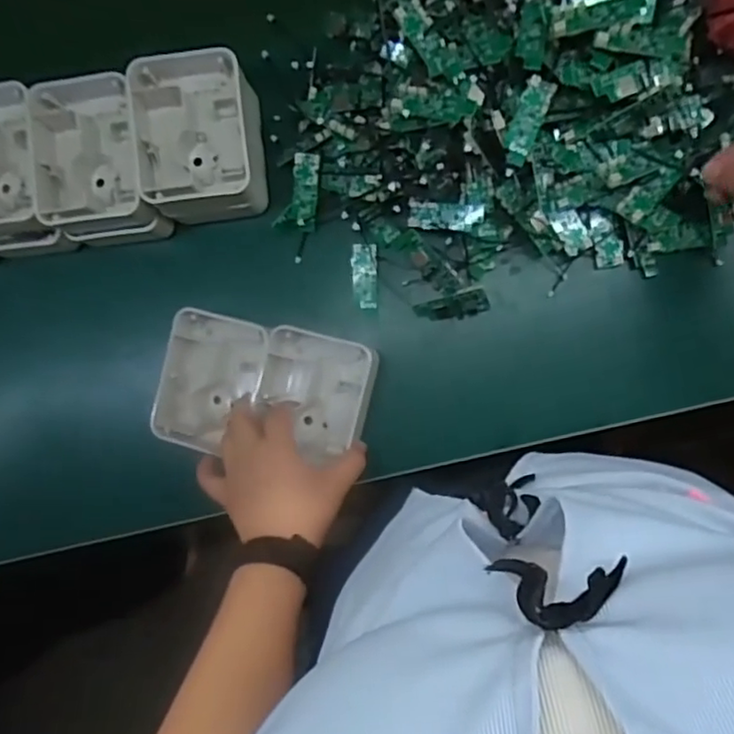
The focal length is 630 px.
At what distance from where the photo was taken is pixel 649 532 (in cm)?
25.1

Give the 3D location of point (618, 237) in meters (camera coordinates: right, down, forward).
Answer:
(0.222, -0.115, 0.556)

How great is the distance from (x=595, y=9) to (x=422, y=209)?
0.202 meters

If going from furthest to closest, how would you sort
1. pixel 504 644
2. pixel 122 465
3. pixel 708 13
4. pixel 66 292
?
pixel 122 465
pixel 66 292
pixel 708 13
pixel 504 644

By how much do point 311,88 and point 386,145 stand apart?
9.6 cm

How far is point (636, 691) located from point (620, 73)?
1.500 feet

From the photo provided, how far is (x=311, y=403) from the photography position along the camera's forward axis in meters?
0.590

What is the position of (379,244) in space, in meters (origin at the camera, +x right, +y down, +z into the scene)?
(0.012, -0.115, 0.591)

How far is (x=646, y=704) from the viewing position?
176 mm

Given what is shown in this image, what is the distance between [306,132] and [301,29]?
10.5cm

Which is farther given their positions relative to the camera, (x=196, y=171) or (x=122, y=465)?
(x=122, y=465)

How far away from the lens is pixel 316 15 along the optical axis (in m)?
0.601

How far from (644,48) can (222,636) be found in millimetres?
535

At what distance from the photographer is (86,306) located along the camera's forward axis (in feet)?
2.552

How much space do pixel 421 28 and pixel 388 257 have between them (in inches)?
7.53

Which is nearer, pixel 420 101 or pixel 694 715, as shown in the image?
pixel 694 715

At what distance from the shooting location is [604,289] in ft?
2.129

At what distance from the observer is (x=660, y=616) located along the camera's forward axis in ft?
0.672

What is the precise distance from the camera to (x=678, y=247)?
1.819ft

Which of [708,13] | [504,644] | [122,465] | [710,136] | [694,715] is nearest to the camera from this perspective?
[694,715]

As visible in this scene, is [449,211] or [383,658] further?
[449,211]

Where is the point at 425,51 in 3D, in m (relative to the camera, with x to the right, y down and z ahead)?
(0.048, -0.257, 0.514)

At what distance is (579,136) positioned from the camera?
0.531 m
